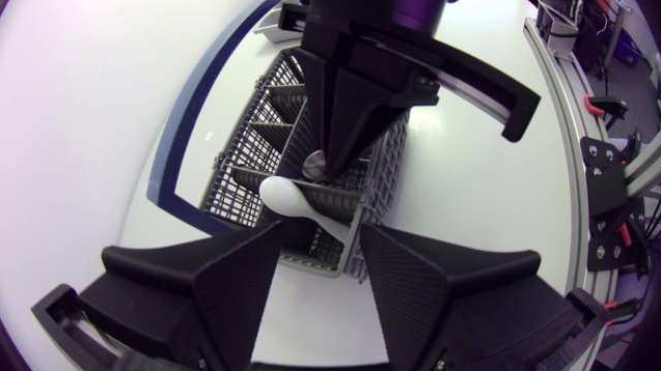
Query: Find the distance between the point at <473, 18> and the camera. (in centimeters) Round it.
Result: 32 cm.
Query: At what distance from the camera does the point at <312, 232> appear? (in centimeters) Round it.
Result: 26 cm.
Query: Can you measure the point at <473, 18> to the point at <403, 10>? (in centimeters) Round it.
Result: 44 cm.
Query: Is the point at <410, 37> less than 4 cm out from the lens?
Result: No.
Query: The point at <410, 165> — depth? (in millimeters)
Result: 270 mm.
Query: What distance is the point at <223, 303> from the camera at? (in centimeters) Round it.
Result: 5 cm.
